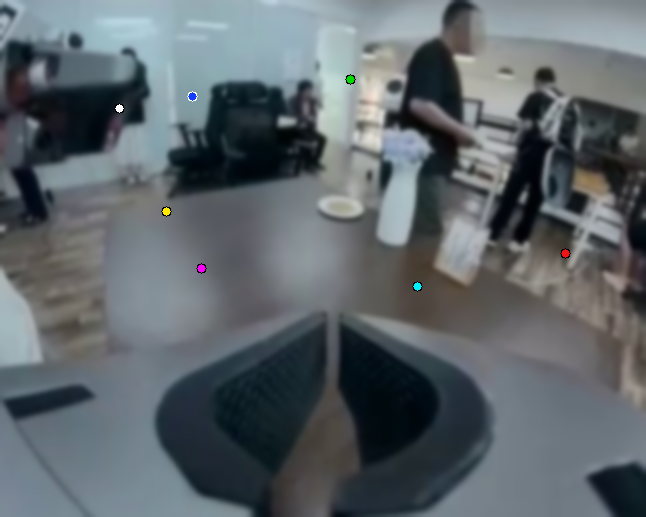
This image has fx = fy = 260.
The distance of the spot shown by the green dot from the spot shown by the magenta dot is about 182 inches.
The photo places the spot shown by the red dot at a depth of 80 inches.
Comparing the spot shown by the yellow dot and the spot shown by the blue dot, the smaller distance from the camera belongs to the spot shown by the yellow dot.
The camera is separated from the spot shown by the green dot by 153 inches.
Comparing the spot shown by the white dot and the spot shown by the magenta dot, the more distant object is the spot shown by the magenta dot.
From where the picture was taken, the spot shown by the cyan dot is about 23 inches away.
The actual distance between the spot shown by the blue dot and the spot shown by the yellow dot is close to 112 inches.
